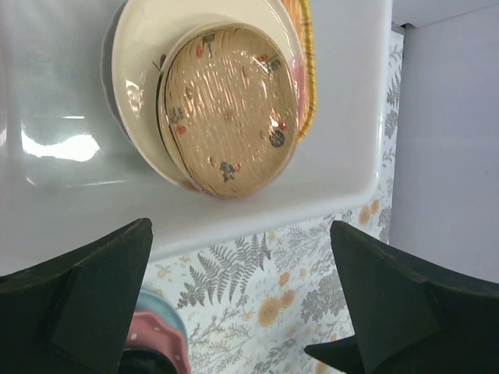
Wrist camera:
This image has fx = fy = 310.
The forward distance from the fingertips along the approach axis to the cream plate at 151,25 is 6.7 inches.
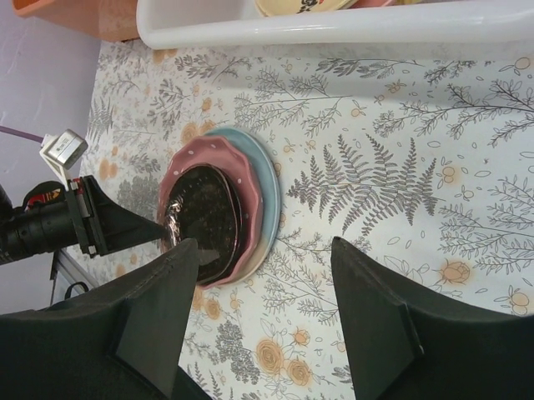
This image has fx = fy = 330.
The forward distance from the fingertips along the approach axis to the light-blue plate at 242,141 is 9.3 inches.
